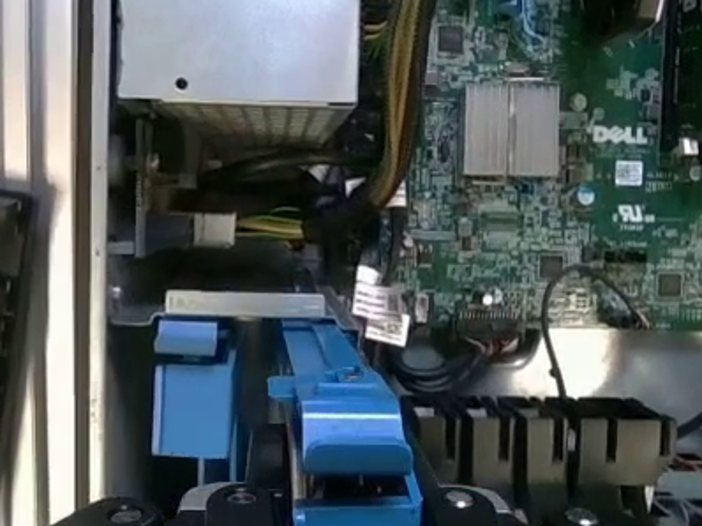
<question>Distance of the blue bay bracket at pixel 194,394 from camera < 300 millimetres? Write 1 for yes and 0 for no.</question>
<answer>1</answer>
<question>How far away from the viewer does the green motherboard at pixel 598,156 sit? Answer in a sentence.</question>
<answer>The distance from the camera to the green motherboard at pixel 598,156 comes out to 342 millimetres.</answer>
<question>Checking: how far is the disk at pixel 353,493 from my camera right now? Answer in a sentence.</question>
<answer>In this image, the depth of the disk at pixel 353,493 is roughly 122 millimetres.</answer>
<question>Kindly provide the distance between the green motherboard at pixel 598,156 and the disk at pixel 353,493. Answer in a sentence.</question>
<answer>Taking depth into account, the green motherboard at pixel 598,156 and the disk at pixel 353,493 are 266 millimetres apart.</answer>
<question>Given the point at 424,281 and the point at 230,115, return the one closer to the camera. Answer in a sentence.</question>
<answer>Weighing the point at 424,281 against the point at 230,115 for camera distance, the nearer is the point at 230,115.</answer>
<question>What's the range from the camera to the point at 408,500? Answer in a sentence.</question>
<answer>By my estimate, the point at 408,500 is 119 millimetres from the camera.</answer>
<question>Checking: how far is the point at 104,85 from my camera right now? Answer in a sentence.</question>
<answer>The point at 104,85 sits 171 millimetres from the camera.</answer>
